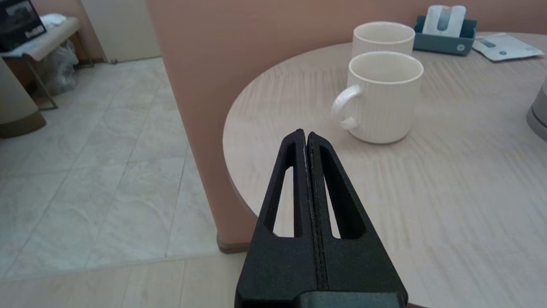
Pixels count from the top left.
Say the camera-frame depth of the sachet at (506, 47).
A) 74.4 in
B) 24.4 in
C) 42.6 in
B) 24.4 in
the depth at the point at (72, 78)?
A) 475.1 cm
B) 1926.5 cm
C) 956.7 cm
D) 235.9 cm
D) 235.9 cm
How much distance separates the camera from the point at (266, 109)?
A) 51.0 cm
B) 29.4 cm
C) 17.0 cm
A) 51.0 cm
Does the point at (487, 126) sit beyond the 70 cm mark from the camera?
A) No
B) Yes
A) No
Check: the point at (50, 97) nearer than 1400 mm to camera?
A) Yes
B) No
B) No
